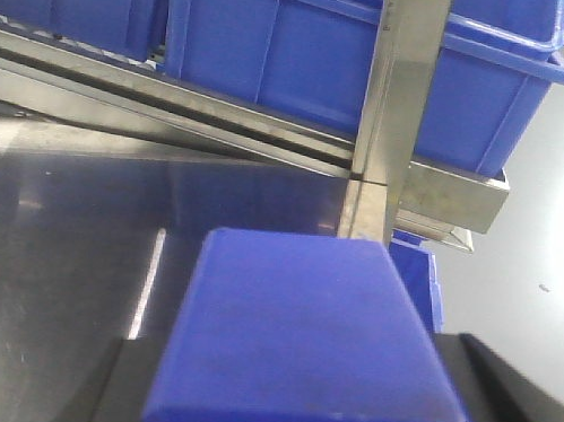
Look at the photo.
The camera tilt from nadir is 57 degrees.
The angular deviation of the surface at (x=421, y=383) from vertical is 77 degrees.
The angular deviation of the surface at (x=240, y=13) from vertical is 0 degrees.
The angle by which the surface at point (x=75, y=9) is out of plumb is 0 degrees.
